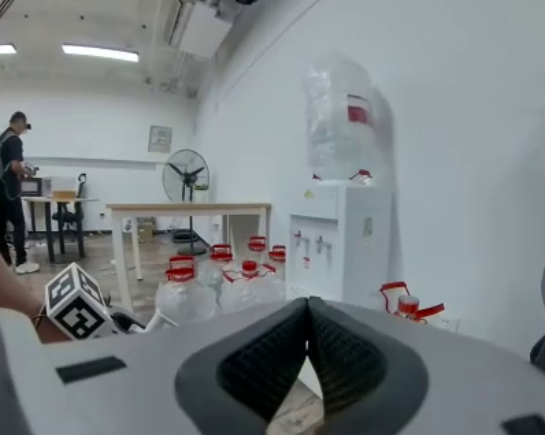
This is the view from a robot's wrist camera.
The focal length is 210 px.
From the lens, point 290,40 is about 117.1 centimetres away.
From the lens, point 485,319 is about 40.1 centimetres away.
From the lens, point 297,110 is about 113.3 centimetres away.
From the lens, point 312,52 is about 98.9 centimetres away.
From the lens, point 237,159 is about 195.8 centimetres away.
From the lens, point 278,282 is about 87.3 centimetres away.
